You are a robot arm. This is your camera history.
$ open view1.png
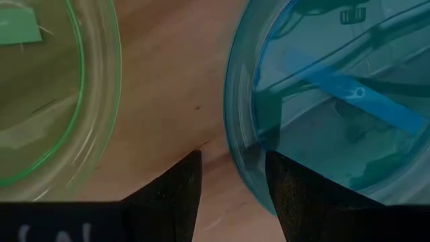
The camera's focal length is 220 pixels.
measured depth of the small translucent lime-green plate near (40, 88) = 86 millimeters
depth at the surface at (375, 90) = 117 millimeters
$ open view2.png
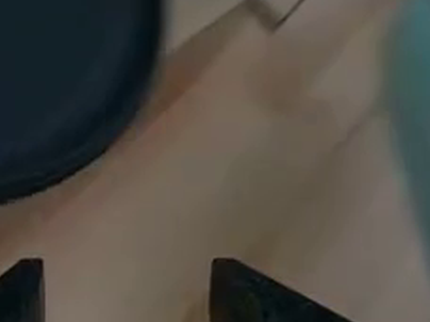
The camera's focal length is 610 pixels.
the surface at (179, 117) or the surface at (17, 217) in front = the surface at (17, 217)
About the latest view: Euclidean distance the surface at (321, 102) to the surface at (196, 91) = 107 millimeters
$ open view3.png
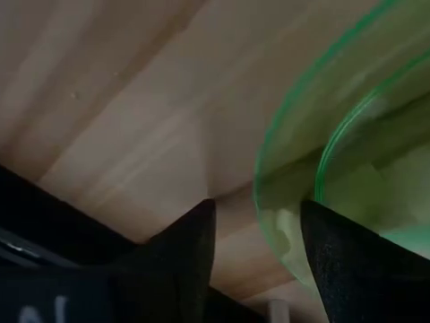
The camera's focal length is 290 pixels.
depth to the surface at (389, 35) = 65 millimeters
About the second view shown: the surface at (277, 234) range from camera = 458 millimeters
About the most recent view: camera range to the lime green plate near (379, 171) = 90 millimeters
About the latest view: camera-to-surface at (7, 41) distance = 79 millimeters
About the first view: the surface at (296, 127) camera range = 114 millimeters
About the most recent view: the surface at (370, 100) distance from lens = 76 millimeters
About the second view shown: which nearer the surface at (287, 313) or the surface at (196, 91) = the surface at (287, 313)
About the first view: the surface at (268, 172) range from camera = 98 millimeters
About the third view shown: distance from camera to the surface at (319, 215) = 88 millimeters
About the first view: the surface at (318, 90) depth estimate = 111 millimeters
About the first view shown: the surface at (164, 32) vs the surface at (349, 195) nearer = the surface at (349, 195)
